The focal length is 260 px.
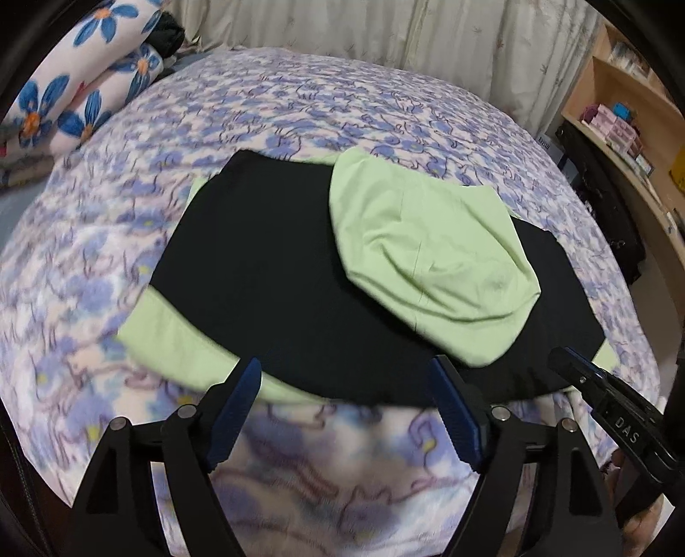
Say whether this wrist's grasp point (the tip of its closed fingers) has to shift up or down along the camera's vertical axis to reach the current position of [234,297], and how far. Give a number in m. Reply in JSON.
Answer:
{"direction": "up", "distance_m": 0.030}

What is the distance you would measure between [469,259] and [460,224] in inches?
2.12

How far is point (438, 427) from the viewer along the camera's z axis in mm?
170

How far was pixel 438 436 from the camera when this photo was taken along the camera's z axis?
0.17 metres

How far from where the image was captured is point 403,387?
180 millimetres

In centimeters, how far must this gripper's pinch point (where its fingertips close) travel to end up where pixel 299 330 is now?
6.6

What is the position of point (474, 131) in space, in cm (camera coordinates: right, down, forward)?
(37.8, -45.1, 57.8)

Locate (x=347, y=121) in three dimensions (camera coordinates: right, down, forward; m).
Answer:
(0.014, -0.336, 0.445)

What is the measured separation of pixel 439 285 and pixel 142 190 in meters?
0.37

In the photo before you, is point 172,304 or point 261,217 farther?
point 261,217

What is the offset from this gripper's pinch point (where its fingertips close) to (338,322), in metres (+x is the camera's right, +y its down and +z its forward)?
(-0.001, -0.011, 0.070)

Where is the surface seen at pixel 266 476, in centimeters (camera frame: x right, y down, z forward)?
(-4.6, 11.5, 13.0)

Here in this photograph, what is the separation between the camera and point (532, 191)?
0.48 m

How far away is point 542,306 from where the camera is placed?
0.829 ft

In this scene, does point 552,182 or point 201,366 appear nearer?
point 201,366

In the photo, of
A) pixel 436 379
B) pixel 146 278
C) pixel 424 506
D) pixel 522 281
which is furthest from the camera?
pixel 522 281

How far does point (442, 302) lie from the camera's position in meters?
0.21

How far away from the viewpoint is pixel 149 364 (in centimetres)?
13.7

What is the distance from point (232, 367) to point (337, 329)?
0.08 metres

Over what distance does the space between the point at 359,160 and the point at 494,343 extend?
0.26 metres

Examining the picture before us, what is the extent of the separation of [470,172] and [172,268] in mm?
516

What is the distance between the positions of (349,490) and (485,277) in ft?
0.67

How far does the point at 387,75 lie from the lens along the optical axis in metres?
0.74

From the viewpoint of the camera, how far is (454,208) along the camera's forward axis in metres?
0.31

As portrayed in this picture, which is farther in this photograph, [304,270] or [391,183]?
[391,183]

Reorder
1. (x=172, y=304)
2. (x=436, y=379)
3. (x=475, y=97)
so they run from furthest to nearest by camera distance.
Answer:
(x=475, y=97), (x=172, y=304), (x=436, y=379)

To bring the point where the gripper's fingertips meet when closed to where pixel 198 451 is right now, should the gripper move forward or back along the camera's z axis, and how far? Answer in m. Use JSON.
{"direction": "back", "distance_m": 0.073}
